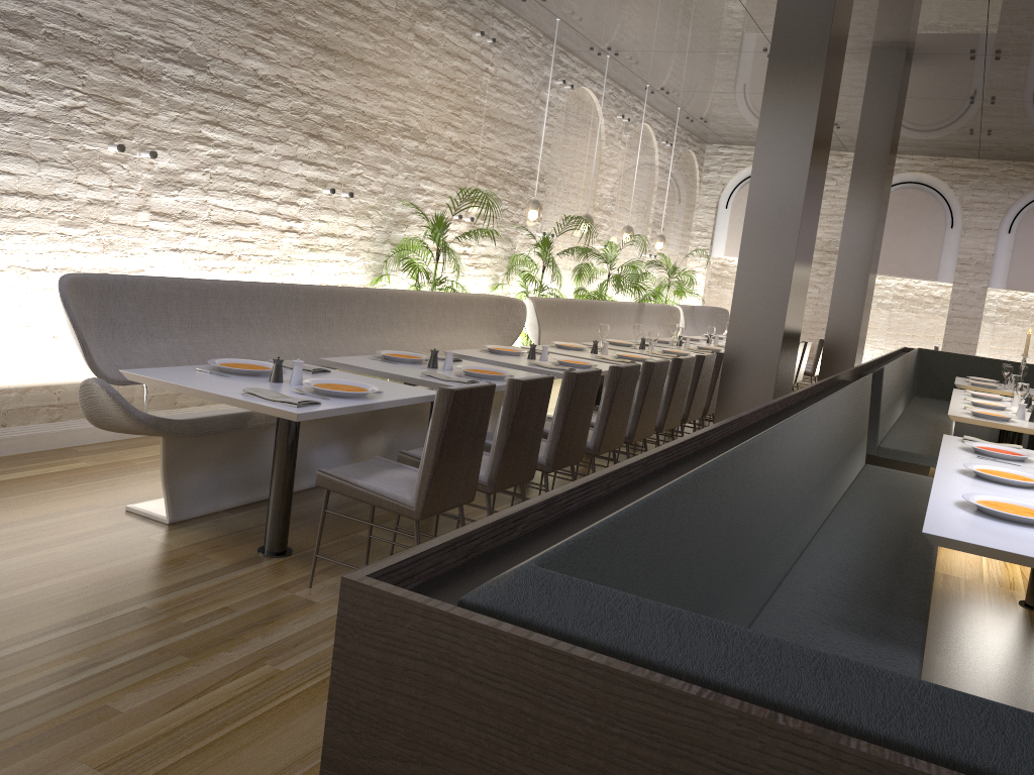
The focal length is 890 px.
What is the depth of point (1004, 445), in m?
4.658
